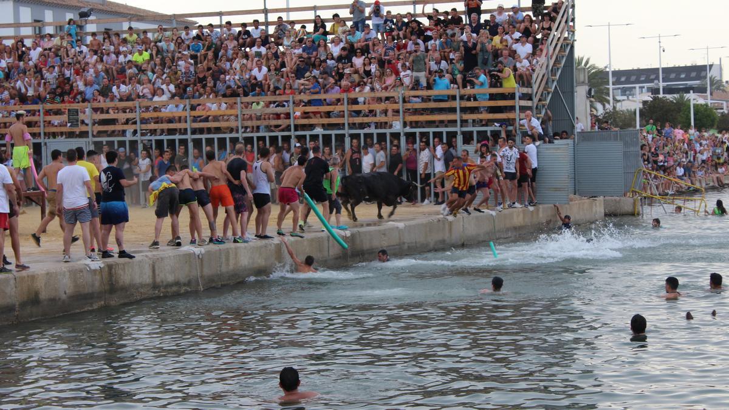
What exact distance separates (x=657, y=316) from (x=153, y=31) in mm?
23505

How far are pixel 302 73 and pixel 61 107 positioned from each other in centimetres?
751

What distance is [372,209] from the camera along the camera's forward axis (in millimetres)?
23953

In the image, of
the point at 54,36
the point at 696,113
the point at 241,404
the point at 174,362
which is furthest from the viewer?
the point at 696,113

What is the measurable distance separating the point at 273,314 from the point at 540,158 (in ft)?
39.6

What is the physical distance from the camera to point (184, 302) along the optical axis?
13750mm

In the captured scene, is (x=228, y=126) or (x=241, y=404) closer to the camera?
(x=241, y=404)

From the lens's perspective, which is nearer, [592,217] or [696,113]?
[592,217]

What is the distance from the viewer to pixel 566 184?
23172 millimetres

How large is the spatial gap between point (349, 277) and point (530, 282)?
3.01m

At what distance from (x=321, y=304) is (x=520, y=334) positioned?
11.1 feet

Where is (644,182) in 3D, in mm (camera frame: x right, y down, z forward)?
(8351, -671, 28359)

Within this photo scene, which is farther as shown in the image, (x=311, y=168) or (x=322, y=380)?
(x=311, y=168)

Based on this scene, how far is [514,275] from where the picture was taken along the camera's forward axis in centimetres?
1584

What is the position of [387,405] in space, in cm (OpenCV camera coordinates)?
(20, 175, 831)

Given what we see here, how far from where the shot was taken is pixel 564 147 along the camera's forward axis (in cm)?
2303

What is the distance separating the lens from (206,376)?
9.52 metres

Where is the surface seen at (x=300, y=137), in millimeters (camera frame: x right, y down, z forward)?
(-1779, -1872, 26375)

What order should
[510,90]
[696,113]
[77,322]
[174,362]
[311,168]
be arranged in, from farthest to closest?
1. [696,113]
2. [510,90]
3. [311,168]
4. [77,322]
5. [174,362]

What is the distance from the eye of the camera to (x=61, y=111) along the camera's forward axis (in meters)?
28.8

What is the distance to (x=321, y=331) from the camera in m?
11.5

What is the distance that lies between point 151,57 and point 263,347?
2077cm

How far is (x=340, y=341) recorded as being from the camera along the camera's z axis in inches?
431
